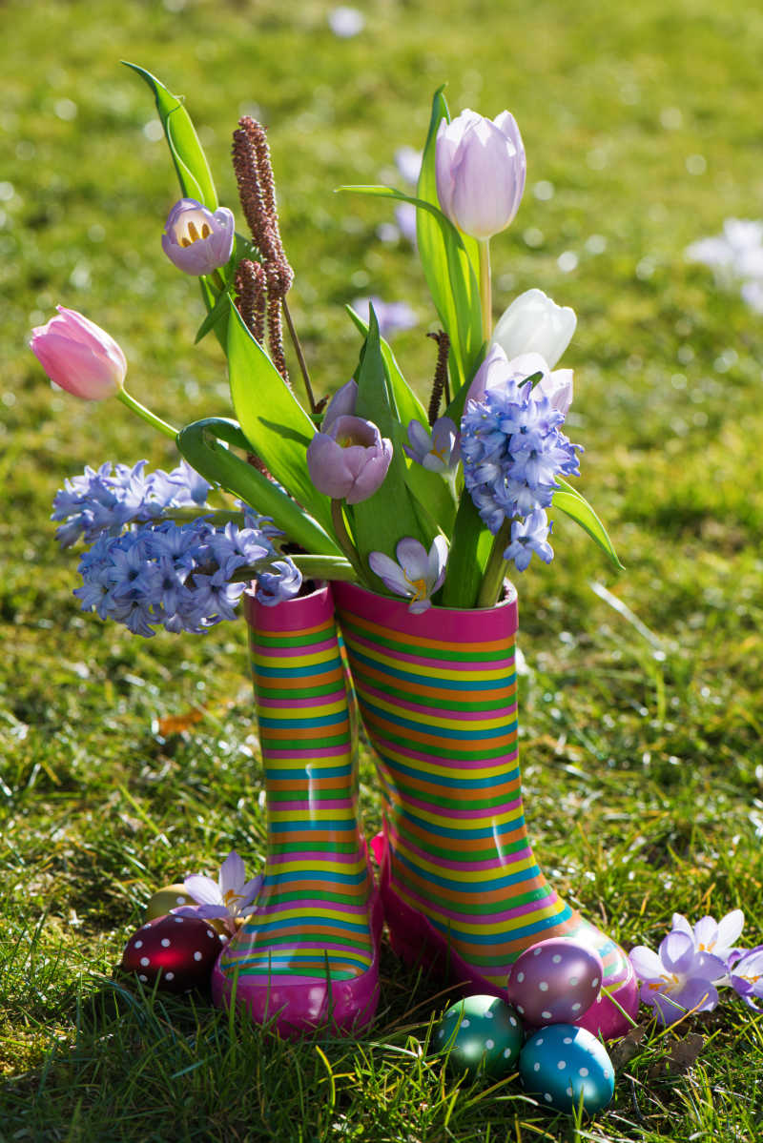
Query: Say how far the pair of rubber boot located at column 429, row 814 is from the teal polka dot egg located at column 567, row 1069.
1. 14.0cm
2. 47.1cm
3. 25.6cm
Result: 1
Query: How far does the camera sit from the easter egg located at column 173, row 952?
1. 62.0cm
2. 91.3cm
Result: 2
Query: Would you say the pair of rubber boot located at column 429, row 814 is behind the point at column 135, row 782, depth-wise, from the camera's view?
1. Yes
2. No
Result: 2
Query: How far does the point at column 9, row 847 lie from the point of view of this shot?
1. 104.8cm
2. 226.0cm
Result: 1
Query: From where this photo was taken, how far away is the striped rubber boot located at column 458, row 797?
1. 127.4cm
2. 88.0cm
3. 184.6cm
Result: 2
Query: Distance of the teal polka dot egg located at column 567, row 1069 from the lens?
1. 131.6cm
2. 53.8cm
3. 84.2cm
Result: 3
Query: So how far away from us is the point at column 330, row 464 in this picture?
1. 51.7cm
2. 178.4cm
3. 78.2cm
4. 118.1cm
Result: 3
